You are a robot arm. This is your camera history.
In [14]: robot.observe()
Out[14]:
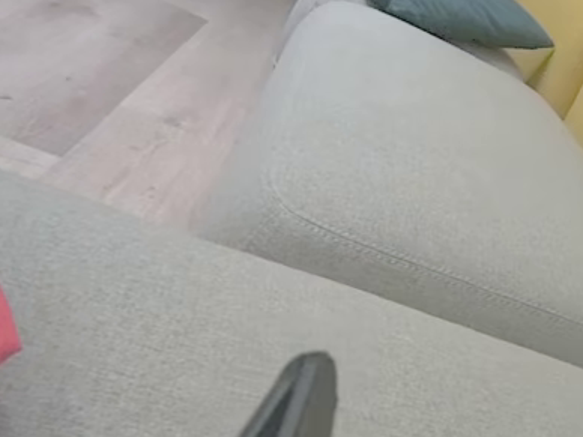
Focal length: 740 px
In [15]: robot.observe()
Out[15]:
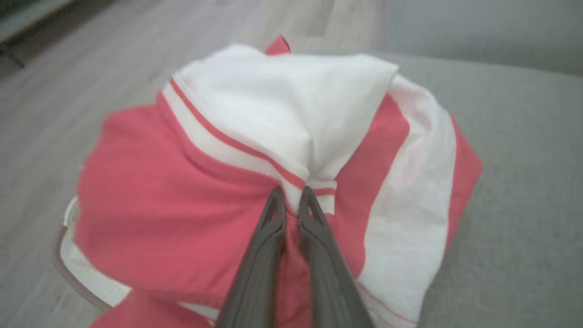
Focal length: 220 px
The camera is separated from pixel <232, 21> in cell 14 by 101 inches.
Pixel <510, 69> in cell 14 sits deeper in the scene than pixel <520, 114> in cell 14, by 20 inches.
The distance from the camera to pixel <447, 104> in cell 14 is 41 inches.
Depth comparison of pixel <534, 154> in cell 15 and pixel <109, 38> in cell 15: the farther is pixel <109, 38> in cell 15.
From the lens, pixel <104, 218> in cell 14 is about 18 inches away.
